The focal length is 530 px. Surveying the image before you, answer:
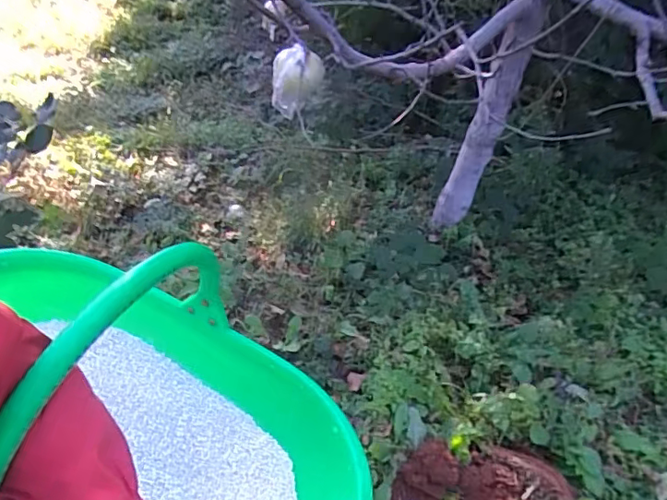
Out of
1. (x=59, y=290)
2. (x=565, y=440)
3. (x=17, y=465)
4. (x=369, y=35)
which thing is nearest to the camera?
(x=17, y=465)

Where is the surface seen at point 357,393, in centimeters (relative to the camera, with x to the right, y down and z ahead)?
(6.0, 36.7, 137.7)

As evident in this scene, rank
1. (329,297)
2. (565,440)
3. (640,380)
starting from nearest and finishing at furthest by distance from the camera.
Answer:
(565,440), (640,380), (329,297)

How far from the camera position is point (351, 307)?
1.67m

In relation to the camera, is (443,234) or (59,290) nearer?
(59,290)

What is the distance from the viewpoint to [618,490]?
1296 mm

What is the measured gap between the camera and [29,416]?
35.1 centimetres

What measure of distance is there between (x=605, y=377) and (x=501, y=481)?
47.7 cm

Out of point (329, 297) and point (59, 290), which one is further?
point (329, 297)

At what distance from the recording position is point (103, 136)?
2393mm

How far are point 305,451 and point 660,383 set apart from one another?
48.65 inches

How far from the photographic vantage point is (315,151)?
8.025 feet

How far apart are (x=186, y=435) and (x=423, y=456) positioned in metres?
0.74

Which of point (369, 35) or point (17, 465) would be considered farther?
point (369, 35)

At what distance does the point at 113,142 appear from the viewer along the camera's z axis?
2.39m

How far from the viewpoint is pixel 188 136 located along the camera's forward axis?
8.289ft

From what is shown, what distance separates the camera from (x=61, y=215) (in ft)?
6.36

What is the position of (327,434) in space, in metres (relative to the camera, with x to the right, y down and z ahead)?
(-0.008, 0.203, 0.591)

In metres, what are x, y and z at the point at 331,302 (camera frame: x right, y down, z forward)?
(-0.008, 0.165, 1.702)

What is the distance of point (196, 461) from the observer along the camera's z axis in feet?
2.15

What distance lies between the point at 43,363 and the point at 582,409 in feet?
4.44

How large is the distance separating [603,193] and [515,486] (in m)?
1.62

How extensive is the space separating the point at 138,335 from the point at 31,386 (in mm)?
326
